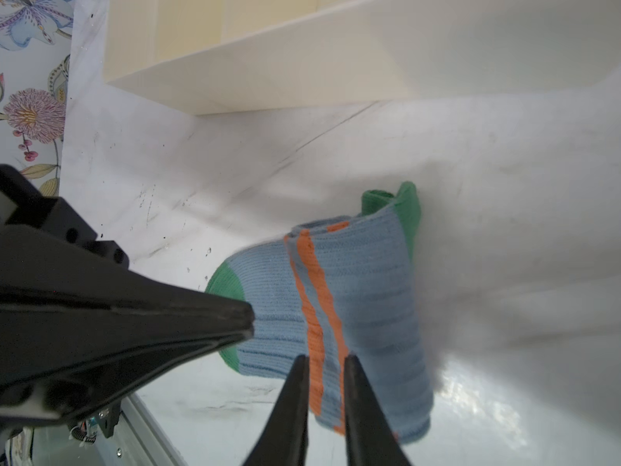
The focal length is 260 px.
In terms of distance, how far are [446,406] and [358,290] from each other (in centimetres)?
7.3

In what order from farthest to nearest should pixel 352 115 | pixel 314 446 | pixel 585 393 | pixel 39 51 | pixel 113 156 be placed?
1. pixel 39 51
2. pixel 113 156
3. pixel 314 446
4. pixel 352 115
5. pixel 585 393

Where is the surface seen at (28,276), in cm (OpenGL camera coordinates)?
(-8.0, -1.2, -7.9)

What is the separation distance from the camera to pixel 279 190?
186 millimetres

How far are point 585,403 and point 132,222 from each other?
0.402 metres

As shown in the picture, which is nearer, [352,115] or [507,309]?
[507,309]

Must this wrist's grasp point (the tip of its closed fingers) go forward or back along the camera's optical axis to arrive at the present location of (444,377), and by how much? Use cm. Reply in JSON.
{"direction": "forward", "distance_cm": 2.9}

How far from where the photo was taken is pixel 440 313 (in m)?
0.125

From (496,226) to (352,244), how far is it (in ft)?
0.214

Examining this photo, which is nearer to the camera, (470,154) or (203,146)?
(470,154)

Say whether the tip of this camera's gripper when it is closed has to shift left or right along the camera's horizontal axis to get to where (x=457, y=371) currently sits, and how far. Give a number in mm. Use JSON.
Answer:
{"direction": "right", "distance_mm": 66}

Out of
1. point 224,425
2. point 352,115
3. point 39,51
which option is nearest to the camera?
point 352,115

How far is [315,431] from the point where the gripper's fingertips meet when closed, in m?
0.104

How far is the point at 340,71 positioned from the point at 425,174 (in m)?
0.062

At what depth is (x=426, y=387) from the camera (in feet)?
0.363

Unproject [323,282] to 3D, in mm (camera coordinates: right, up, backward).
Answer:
(6, -20, -115)

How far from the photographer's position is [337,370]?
0.128 m

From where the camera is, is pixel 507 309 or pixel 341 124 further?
pixel 341 124

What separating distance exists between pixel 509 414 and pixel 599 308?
54 mm

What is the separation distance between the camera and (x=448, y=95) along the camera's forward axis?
11.8 centimetres

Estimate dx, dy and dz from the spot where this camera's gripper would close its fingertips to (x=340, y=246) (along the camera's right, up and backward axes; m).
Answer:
(0.009, 0.042, -0.011)

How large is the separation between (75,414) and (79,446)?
48.6 centimetres

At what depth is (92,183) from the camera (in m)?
0.415

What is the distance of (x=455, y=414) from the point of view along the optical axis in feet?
0.403

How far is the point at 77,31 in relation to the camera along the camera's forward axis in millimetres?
465

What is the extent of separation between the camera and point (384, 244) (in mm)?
103

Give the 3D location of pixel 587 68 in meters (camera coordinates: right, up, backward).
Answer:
(0.095, 0.052, -0.082)
